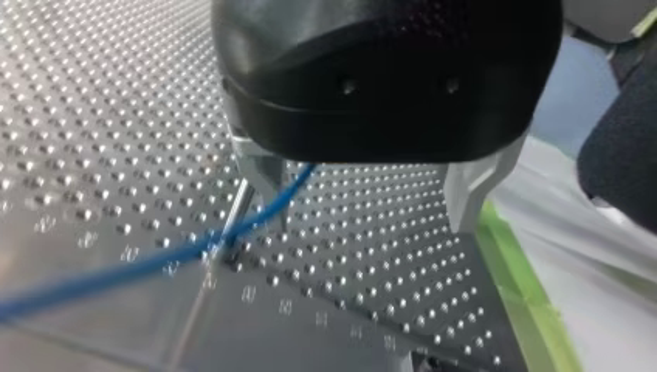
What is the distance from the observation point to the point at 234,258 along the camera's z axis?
0.25 meters

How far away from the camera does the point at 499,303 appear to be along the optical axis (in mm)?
331

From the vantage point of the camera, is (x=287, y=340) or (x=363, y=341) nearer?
(x=287, y=340)

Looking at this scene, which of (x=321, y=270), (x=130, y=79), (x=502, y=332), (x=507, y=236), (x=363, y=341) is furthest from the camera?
(x=507, y=236)

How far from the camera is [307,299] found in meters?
0.25

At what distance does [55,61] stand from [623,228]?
0.73 m

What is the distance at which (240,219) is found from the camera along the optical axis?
0.24 metres

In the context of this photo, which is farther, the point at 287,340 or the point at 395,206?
the point at 395,206

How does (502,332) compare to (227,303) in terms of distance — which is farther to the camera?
(502,332)

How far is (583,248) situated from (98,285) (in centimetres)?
46.1

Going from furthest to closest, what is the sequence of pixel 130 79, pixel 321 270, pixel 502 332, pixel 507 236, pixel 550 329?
pixel 507 236 → pixel 130 79 → pixel 550 329 → pixel 502 332 → pixel 321 270

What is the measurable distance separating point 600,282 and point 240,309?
0.36 meters

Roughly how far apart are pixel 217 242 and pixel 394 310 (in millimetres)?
109

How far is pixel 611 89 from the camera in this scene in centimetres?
112.3

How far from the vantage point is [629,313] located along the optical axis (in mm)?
408

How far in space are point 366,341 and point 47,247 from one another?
0.517 feet

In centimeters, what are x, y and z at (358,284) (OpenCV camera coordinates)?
(1.5, 5.0, 28.1)

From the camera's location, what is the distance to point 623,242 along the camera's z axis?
604 mm

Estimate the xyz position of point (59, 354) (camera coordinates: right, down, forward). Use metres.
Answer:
(-0.101, 0.057, 0.174)

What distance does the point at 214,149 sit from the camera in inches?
13.26

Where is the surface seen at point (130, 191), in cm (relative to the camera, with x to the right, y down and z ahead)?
(-11.4, -0.5, 26.6)

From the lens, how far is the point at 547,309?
35.3 cm

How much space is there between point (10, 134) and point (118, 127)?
63mm
